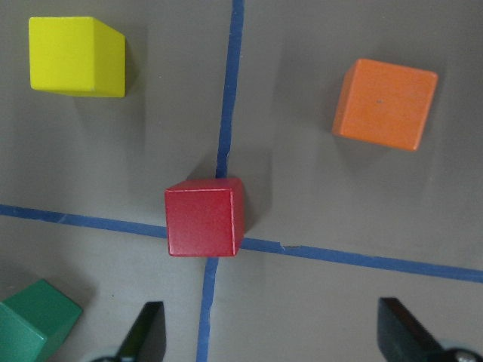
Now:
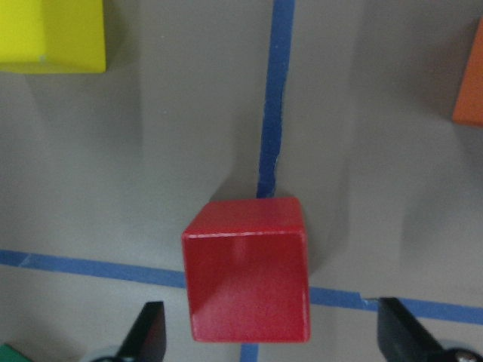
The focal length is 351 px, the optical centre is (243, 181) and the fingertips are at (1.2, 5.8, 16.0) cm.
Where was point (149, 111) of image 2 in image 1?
[149, 123]
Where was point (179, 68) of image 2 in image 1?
[169, 96]
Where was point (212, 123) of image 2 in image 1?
[189, 131]
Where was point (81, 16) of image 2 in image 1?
[113, 65]
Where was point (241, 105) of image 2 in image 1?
[207, 120]
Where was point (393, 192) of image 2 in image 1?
[299, 177]
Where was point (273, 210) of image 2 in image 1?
[223, 182]
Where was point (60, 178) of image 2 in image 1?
[90, 163]
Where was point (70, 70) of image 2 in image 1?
[101, 95]
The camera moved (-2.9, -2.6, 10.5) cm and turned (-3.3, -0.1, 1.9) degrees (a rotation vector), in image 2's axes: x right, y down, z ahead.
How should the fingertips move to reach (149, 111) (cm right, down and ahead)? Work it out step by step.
Match in image 1: (149, 123)
Lens distortion: small
Corrected for the turn = (149, 123) rotated by (3.3, 0.1, -1.9) degrees = (146, 105)
Disparity in y = 105 − 111 = -6 px, too small to triangulate
Estimated depth ≈ 18.0 cm
Right of the camera = (x − centre x) × depth ÷ focal length = (149 − 243) × 18.0 ÷ 351 = -4.8 cm
Down from the camera = (y − centre y) × depth ÷ focal length = (111 − 181) × 18.0 ÷ 351 = -3.6 cm
Offset = (right, down, depth) − fingertips = (-4.8, -3.6, 18.0) − (1.2, 5.8, 16.0) = (-6.0, -9.4, 2.0) cm
If I closed now, would that point be between the fingertips? no
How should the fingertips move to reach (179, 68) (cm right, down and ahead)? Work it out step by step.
Match in image 1: (169, 96)
Lens distortion: small, but the parallax is too slight for a reliable depth
Estimated depth ≈ 17.4 cm
Right of the camera = (x − centre x) × depth ÷ focal length = (179 − 243) × 17.4 ÷ 351 = -3.2 cm
Down from the camera = (y − centre y) × depth ÷ focal length = (68 − 181) × 17.4 ÷ 351 = -5.6 cm
Offset = (right, down, depth) − fingertips = (-3.2, -5.6, 17.4) − (1.2, 5.8, 16.0) = (-4.4, -11.4, 1.4) cm
If I closed now, would that point be between the fingertips? no
